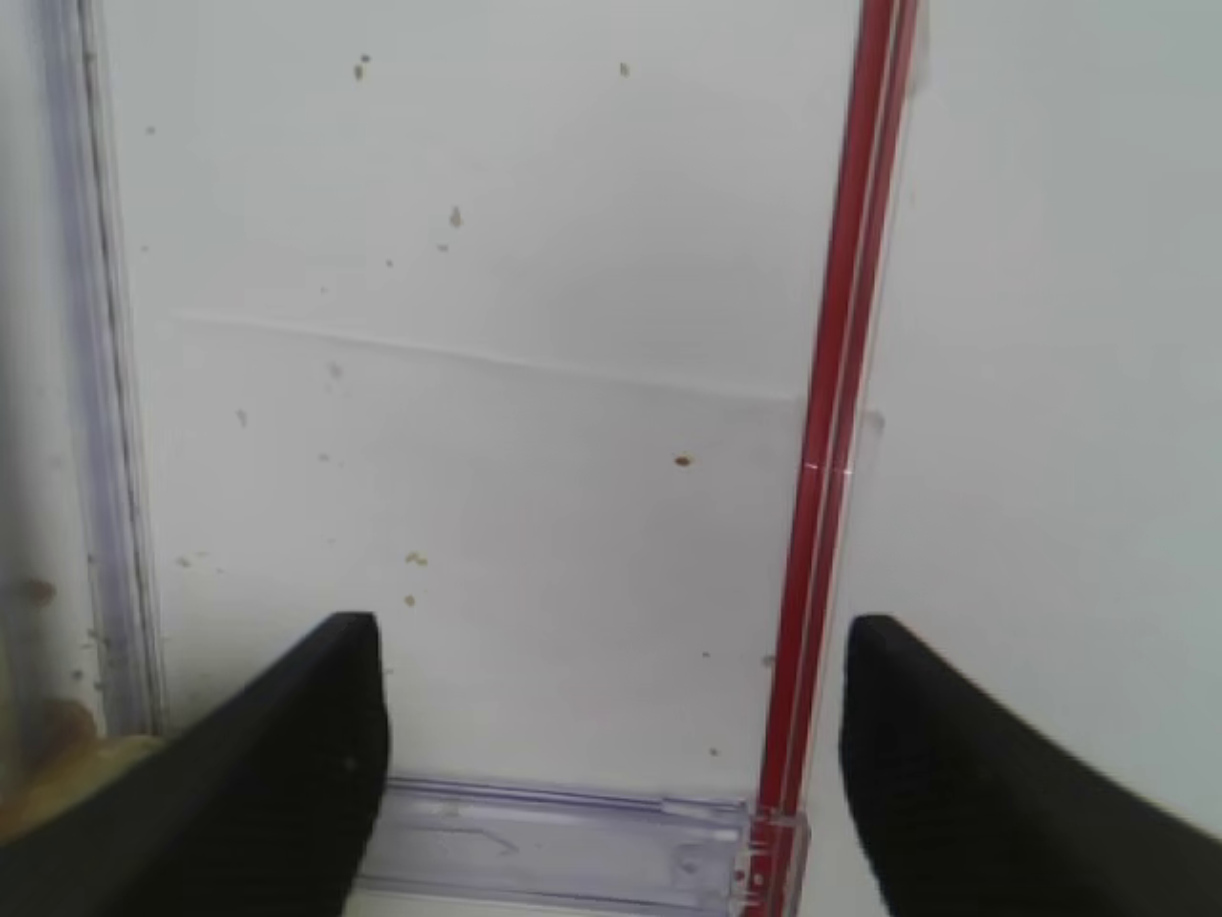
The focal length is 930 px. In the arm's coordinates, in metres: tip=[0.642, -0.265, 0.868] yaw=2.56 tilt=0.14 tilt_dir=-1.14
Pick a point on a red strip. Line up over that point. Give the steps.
Red strip: at (816, 520)
Going straight down, the gripper lands at: (663, 450)
Offset right in the image ≈ 0.034 m
Offset up in the image ≈ -0.016 m
Image right, in the arm's axes = (cos(yaw), sin(yaw)) = (cos(2.56), sin(2.56)) = (-0.836, 0.549)
Image up, in the arm's axes = (-sin(yaw), cos(yaw)) = (-0.549, -0.836)
Move = offset right × image right + offset up × image up = 0.034 × (-0.836, 0.549) + (-0.016) × (-0.549, -0.836) = (-0.020, 0.032) m
New position = tip + move = (0.642, -0.265) + (-0.020, 0.032) = (0.622, -0.233) m
Length of the move = √((-0.020)² + 0.032²) = 0.038 m
Lined up to begin with (within 0.02 m)? 0.038 ≥ 0.02, so no
